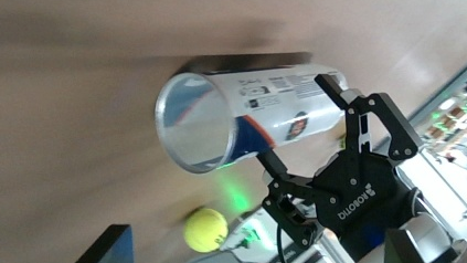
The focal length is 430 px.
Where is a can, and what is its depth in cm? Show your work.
Location: (272, 118)
Edge pixels: (248, 70), (254, 155)
Apparent size = sqrt((254 - 248)**2 + (155 - 70)**2) = 85 px
True size ~ 6.9 cm
Distance from the camera = focal length * true size / apparent size = 430 * 6.9 / 85 = 34.9 cm
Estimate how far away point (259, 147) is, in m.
0.332
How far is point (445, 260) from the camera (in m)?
0.348
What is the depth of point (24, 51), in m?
0.213
